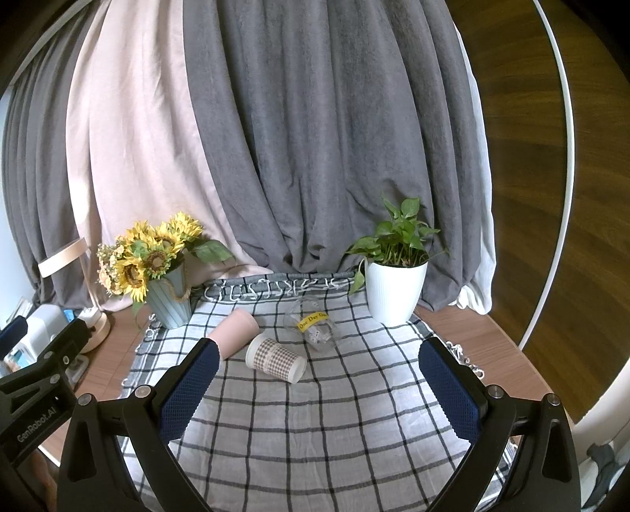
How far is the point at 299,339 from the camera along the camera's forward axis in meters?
0.52

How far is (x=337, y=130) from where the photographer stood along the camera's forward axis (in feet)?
1.55

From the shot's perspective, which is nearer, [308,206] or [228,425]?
[228,425]

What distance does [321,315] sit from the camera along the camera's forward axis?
0.48 meters

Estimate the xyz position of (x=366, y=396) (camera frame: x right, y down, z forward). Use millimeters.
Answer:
(84, 218, 372)

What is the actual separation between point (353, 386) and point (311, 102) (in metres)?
0.58

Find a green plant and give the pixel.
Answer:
[394, 283]

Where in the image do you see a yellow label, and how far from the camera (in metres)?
[313, 320], 0.471 metres

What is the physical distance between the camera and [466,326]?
51.1 centimetres

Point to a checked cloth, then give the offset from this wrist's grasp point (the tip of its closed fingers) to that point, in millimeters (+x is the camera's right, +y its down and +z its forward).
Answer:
(315,425), offset (-4, 209, 199)

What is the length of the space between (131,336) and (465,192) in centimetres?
92.9

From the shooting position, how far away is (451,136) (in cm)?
39.1

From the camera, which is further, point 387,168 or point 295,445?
point 387,168

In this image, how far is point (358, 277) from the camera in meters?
0.50

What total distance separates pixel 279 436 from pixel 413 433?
208mm

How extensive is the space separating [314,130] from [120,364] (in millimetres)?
725

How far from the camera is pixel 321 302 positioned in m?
0.64

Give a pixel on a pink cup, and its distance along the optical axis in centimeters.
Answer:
(233, 333), 46.9 centimeters

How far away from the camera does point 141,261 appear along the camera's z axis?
1.268ft

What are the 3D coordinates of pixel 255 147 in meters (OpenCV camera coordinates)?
(-0.147, -0.287, 0.506)

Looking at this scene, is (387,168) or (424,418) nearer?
(424,418)
